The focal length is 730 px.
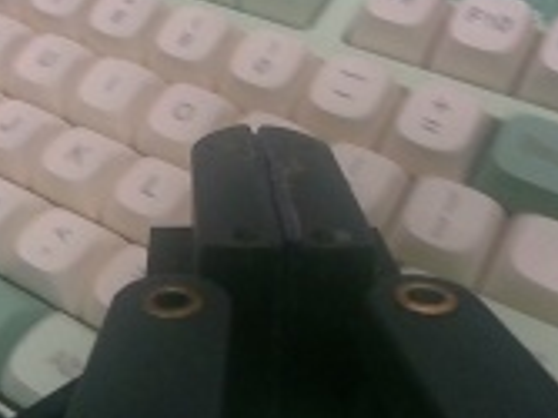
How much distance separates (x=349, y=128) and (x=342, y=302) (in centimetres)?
7.1

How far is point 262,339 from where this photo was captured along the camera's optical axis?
0.081m

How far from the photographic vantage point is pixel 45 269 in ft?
0.427

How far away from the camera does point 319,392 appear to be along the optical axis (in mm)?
83

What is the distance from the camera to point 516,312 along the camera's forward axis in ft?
0.410

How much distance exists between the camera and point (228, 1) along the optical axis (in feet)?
0.568

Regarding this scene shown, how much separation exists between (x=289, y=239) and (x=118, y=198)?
6.7 cm

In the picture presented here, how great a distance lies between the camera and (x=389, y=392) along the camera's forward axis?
0.069 m

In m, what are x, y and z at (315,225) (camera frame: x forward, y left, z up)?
(0.083, -0.004, -0.002)

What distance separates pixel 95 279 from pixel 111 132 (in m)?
0.038

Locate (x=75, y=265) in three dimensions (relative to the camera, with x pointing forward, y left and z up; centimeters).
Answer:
(13.0, 3.7, -1.0)

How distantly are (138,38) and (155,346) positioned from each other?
4.36 inches

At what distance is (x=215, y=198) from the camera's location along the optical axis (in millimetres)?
87

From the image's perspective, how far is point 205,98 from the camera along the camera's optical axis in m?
0.152

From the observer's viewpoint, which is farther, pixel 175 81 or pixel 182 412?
pixel 175 81

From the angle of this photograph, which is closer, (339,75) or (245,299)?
(245,299)

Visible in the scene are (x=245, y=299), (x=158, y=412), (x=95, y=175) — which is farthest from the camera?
(x=95, y=175)

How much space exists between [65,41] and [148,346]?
4.60 inches

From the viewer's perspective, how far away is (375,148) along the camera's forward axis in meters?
0.147

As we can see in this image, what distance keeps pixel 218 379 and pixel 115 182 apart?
0.088m

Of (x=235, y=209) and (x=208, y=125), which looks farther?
(x=208, y=125)

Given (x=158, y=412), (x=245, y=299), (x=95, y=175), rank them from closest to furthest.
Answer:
(x=158, y=412)
(x=245, y=299)
(x=95, y=175)

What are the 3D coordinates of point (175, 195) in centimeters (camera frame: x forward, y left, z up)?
(13.9, 2.0, 0.3)
